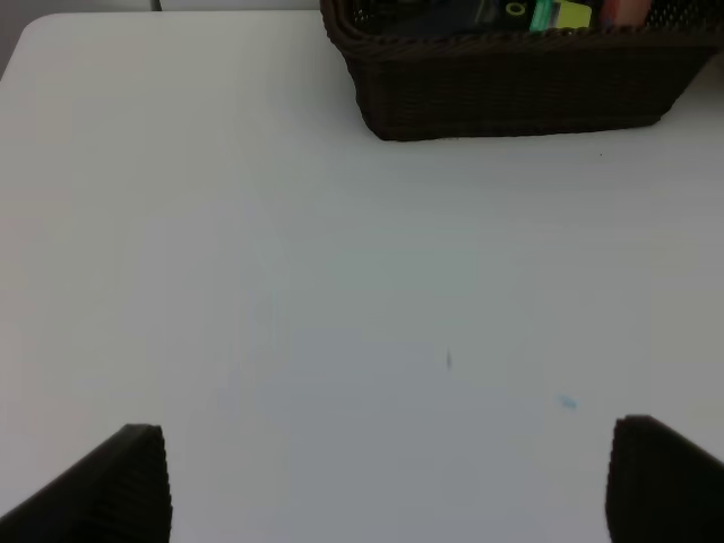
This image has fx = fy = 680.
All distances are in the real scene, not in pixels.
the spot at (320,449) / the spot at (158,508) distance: 0.279m.
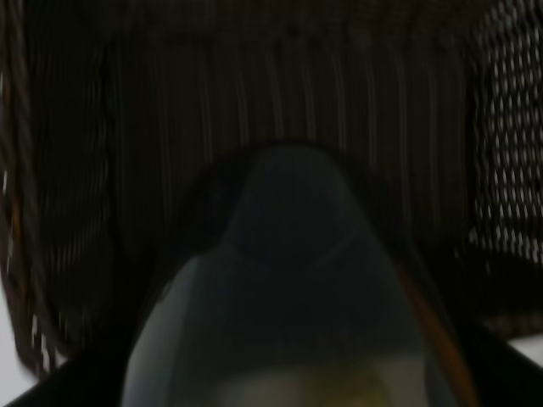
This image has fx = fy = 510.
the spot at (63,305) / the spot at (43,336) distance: 0.013m.
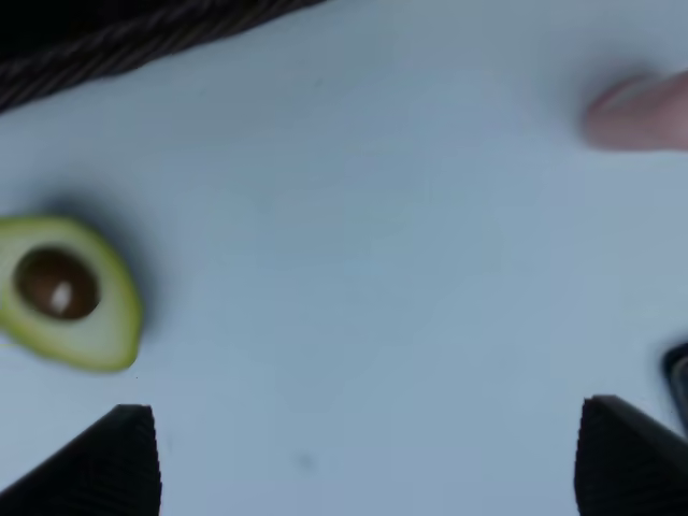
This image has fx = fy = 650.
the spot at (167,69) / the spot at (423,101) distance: 0.127m.
